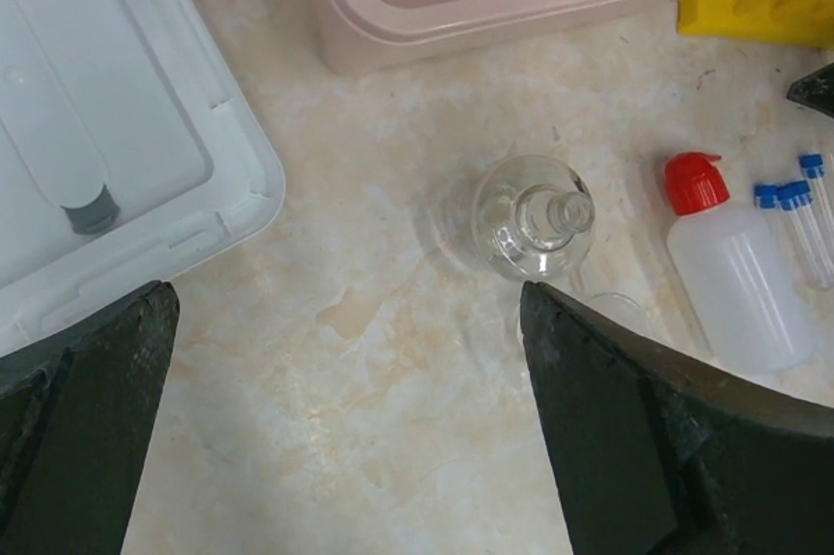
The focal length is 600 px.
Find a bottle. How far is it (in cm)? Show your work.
Pixel: (724, 248)
Opposite edges: (682, 153), (776, 369)
Size in the image = √((776 − 682)² + (369 − 153)²) = 236 px
Physical size ≈ 15.1 cm
Distance from the camera = focal length × physical size ÷ size in the image = 600 × 15.1 ÷ 236 = 38.4 cm
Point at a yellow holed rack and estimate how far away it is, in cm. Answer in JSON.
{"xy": [826, 3], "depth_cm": 45.0}
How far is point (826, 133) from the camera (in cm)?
46.1
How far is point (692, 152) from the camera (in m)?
0.398
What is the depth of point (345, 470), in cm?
37.4
